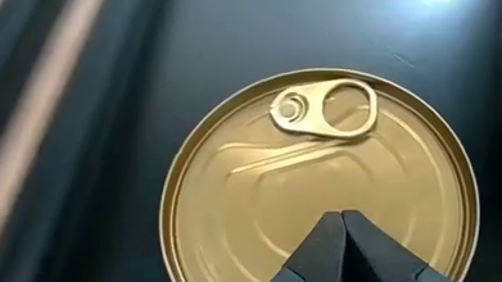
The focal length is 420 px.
The TCP must translate sideways to align with the gold-topped tin at pixel (321, 190), by 0.006m to the left.
For the fingertips to be even with the gold-topped tin at pixel (321, 190), the arm must advance 0.011m.
On the wrist cam picture, the gold-topped tin at pixel (321, 190) is away from where the fingers aim, vertically, by 0.008m up.
